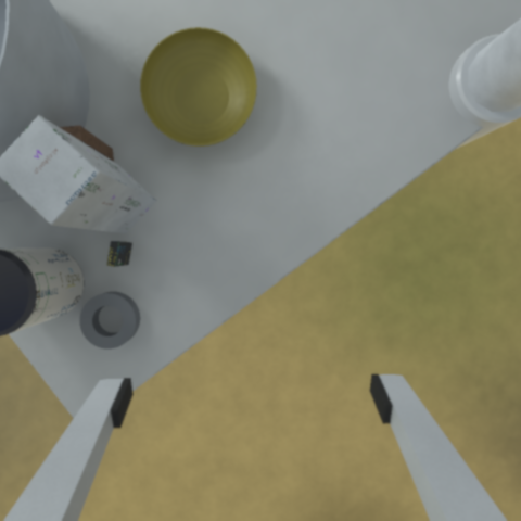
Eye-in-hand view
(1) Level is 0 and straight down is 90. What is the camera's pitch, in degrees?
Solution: 88
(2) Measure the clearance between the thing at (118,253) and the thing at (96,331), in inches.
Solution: 1.2
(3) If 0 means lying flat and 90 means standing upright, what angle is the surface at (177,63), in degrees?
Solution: 28
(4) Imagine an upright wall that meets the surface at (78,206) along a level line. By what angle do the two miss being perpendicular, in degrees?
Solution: 90
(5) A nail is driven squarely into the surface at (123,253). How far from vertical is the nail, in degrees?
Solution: 90
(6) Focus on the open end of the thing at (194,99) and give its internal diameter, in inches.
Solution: 4.5
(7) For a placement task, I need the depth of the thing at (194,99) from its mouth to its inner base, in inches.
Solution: 1.1
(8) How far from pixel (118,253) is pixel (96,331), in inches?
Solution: 3.5
